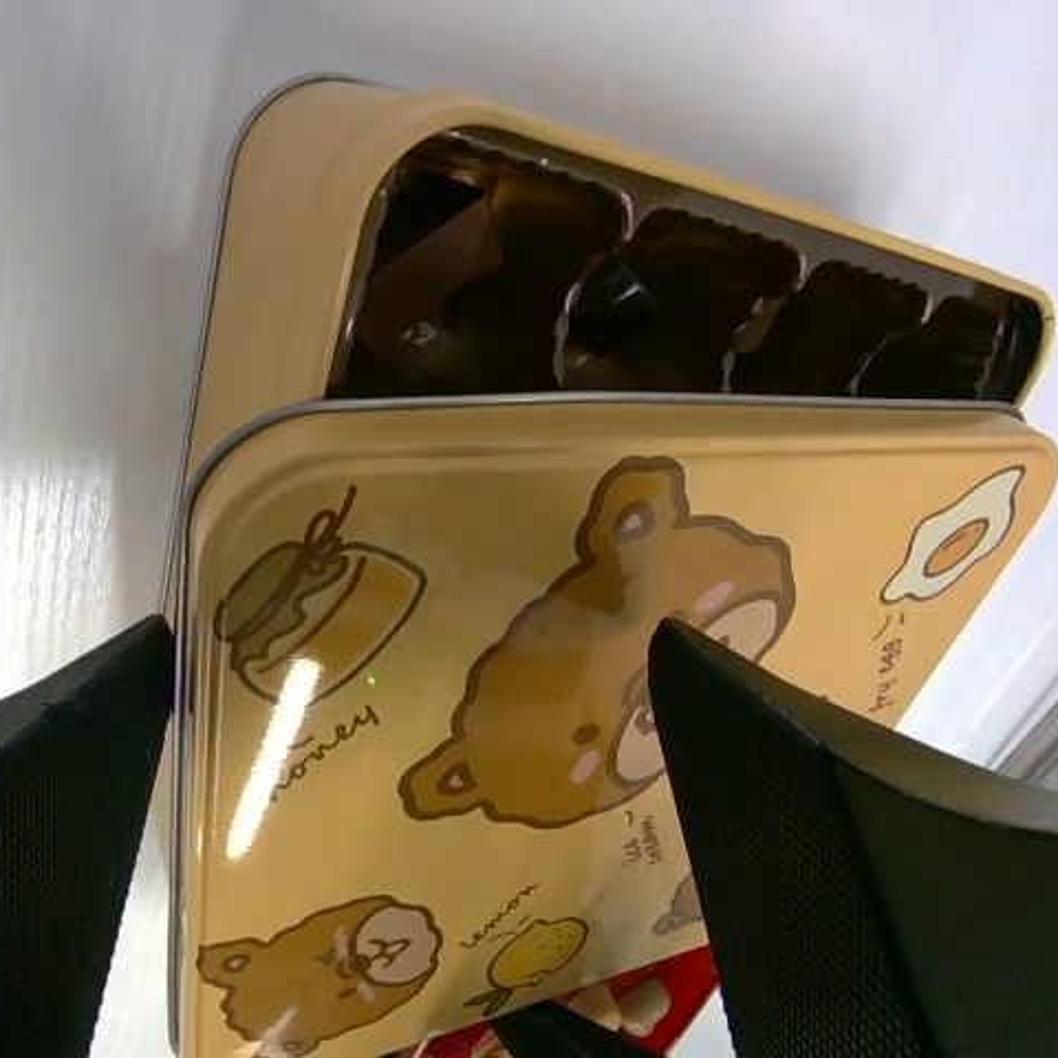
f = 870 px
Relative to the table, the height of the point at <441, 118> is 59 mm.
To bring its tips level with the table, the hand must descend 61 mm.
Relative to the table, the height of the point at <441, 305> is 36 mm.
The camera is 168 mm above the table.
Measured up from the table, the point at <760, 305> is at 44 mm.
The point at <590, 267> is 44 mm above the table.
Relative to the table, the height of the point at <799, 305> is 44 mm.
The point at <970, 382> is 49 mm above the table.
